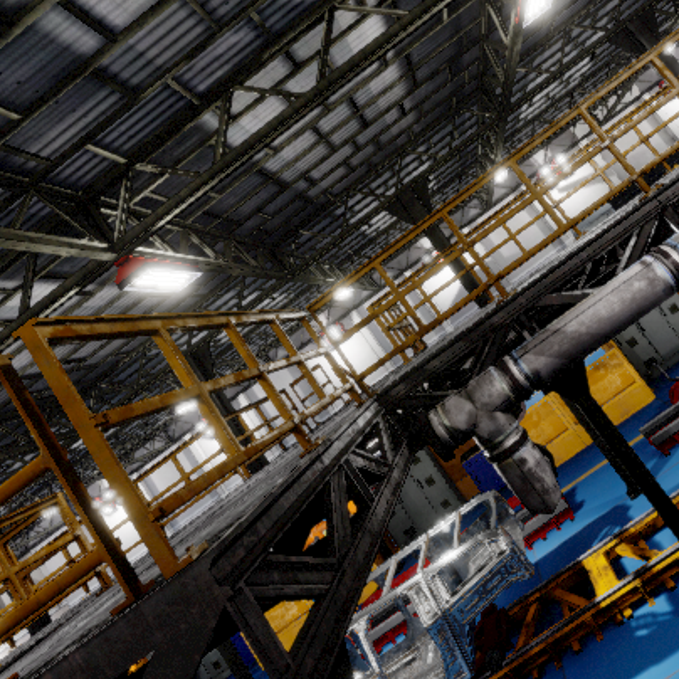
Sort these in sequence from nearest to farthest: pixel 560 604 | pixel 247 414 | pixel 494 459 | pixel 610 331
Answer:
pixel 610 331
pixel 494 459
pixel 560 604
pixel 247 414

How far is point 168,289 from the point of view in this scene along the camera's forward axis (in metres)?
9.76

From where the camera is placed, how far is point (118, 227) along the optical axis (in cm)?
831

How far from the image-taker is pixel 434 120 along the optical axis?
14.3 meters

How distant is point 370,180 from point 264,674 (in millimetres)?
13356

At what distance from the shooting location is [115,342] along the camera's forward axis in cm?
1544

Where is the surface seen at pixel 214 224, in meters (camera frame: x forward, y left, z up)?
(12.02, 2.71, 2.62)

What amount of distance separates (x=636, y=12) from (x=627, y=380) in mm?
9892

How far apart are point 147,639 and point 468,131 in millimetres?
17571

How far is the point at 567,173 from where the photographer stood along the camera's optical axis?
5.74 meters

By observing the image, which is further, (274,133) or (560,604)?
(560,604)

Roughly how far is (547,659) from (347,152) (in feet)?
34.8

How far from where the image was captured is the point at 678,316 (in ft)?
43.6

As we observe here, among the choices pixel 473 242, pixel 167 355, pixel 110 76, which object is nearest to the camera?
pixel 167 355

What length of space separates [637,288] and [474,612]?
481 cm

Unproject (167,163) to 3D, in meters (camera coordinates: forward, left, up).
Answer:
(8.95, 2.81, 2.96)

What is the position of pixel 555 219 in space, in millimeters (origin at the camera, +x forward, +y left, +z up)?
(5817, -2495, 1396)

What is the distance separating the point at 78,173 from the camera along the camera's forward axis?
26.1 ft

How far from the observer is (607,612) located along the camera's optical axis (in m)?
7.31

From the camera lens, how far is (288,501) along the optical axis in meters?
3.45

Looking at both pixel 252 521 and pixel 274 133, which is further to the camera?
pixel 274 133

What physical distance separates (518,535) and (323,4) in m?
8.52

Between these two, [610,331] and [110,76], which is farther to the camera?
[110,76]
